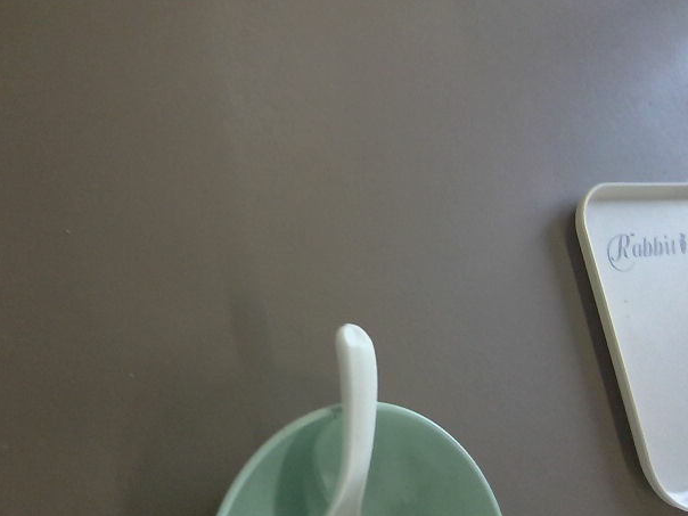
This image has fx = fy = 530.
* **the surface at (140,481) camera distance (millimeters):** 247
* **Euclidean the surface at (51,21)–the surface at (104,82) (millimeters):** 47
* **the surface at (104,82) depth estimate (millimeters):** 301
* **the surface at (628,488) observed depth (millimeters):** 336
